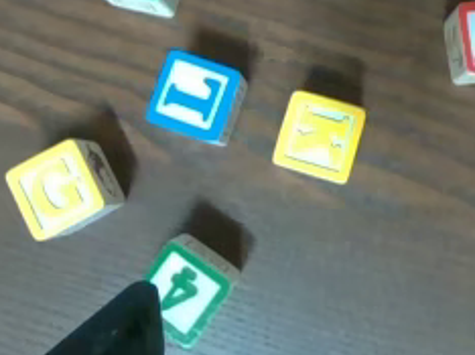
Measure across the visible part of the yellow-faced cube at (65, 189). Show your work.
Real size ≈ 3.2 cm
Endpoints: (46, 150), (82, 223)
Size in the image = √((82 - 46)² + (223 - 150)²) = 81 px
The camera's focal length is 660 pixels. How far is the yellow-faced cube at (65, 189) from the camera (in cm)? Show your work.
Depth = focal length × real size / size in the image = 660 × 3.2 / 81 = 26.1 cm
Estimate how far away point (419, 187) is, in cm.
28.4
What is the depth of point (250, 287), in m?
0.28
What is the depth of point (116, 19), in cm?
29.3
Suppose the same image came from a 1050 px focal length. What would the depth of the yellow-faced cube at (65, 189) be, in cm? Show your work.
Depth = focal length × real size / size in the image = 1050 × 3.2 / 81 = 41.5 cm
